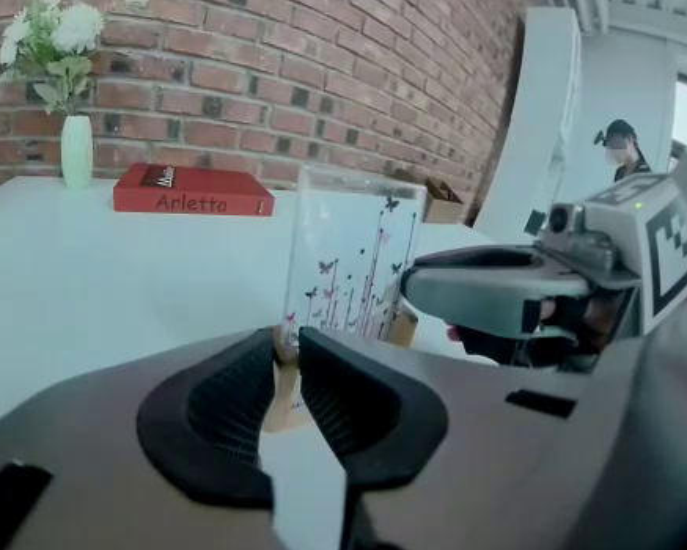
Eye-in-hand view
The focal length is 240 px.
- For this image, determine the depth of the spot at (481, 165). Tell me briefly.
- Depth: 108.1cm.
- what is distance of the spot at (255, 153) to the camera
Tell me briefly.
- About 43.8cm from the camera.
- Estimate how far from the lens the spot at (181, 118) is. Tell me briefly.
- Maybe 30.7cm.
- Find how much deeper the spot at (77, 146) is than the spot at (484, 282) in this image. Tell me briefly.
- The spot at (77, 146) is 6.5cm farther back.
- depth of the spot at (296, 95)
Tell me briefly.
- Roughly 40.9cm.
